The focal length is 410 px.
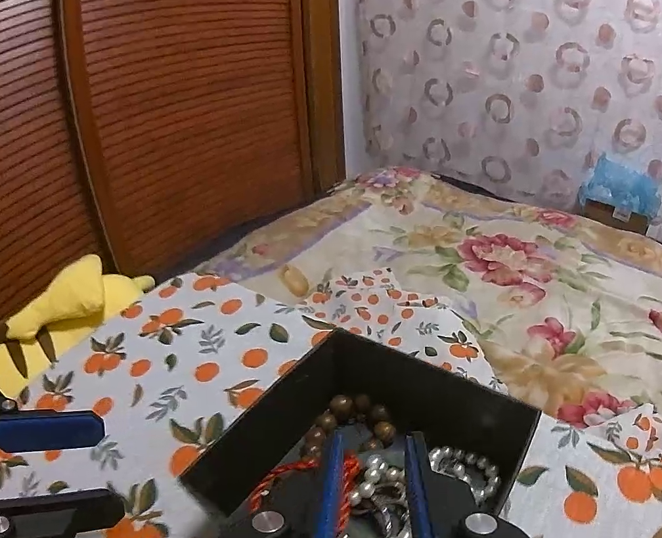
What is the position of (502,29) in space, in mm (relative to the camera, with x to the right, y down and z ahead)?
(745, -1172, 1543)

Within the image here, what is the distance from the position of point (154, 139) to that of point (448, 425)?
923 mm

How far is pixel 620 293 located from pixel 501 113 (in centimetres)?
125.3

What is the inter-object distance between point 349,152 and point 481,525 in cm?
240.0

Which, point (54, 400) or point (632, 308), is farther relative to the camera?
point (632, 308)

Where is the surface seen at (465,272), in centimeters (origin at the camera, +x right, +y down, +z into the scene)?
(31.4, 0.2, 92.0)

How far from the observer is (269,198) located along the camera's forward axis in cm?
124.8

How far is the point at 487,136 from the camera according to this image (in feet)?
6.051

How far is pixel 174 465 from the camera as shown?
22.8cm

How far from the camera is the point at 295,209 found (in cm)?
120.0

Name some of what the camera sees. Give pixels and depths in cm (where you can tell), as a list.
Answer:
- pearls [376, 471]: 18.2 cm
- box [258, 429]: 19.8 cm
- louvred wardrobe door [48, 100]

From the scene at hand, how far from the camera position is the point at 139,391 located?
0.952ft

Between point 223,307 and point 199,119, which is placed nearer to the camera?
point 223,307

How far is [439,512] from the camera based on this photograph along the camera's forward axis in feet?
0.245

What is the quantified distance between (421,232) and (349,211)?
0.705 feet

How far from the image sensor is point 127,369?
0.314 meters

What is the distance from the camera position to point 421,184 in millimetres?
1336

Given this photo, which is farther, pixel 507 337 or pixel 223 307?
pixel 507 337
